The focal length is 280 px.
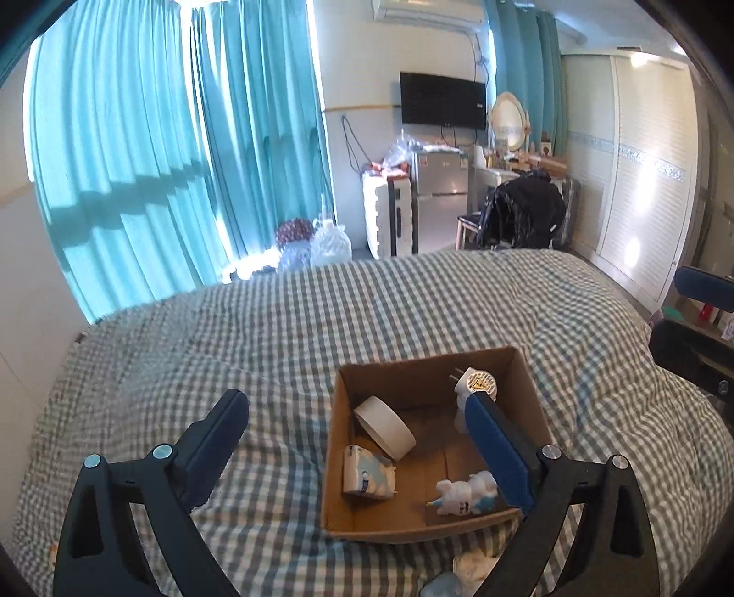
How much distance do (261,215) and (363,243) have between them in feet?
2.904

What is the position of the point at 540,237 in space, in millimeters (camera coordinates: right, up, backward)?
(891, 374, -1117)

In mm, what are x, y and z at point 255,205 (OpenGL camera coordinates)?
(-808, 883, -2068)

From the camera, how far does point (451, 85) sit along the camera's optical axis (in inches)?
59.81

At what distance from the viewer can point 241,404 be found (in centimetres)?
10.2

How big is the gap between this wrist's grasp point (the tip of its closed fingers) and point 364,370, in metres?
0.191

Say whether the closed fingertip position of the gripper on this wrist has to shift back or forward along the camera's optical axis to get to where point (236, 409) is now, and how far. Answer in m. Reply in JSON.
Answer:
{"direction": "back", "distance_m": 0.033}

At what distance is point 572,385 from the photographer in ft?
1.114

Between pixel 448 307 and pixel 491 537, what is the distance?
0.393 m

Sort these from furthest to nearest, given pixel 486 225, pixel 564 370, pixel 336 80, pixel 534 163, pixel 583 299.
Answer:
pixel 534 163 → pixel 336 80 → pixel 486 225 → pixel 583 299 → pixel 564 370

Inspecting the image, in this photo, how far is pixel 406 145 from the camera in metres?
1.717

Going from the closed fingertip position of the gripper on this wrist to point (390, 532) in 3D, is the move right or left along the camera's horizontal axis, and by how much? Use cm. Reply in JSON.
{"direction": "right", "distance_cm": 2.8}

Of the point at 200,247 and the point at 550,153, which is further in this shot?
the point at 550,153

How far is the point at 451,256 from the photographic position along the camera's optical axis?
24.95 inches

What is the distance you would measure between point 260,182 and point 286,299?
6.029ft

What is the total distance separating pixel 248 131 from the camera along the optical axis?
5.578 feet

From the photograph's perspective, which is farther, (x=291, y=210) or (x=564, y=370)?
(x=291, y=210)

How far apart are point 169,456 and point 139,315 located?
737 millimetres

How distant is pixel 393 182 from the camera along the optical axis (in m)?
1.635

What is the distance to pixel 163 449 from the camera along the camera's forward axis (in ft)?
0.208

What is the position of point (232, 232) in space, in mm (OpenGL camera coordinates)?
(-1011, 683, -2103)

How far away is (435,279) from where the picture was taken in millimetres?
565

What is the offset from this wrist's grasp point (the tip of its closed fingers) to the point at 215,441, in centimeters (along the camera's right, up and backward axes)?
(-4.6, -0.6, 5.3)

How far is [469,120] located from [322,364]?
2.266 meters

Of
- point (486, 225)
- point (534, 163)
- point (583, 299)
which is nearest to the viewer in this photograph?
point (583, 299)

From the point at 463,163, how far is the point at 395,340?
1765 millimetres

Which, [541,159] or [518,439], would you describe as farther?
[541,159]
